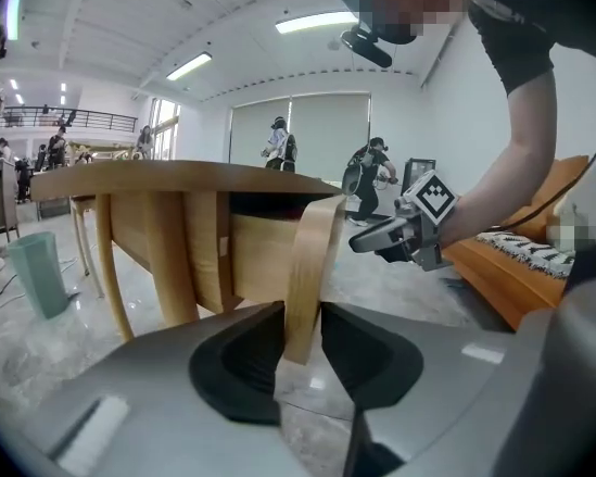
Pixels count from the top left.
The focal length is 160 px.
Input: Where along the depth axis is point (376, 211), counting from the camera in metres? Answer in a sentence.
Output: The depth is 2.98 meters.
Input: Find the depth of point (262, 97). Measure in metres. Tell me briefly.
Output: 3.09 meters from the camera.
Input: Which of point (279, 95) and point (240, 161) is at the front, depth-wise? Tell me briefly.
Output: Going with point (279, 95).
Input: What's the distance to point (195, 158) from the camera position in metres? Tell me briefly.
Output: Maybe 4.06 meters.
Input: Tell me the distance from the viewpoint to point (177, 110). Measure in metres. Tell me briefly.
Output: About 3.95 meters.
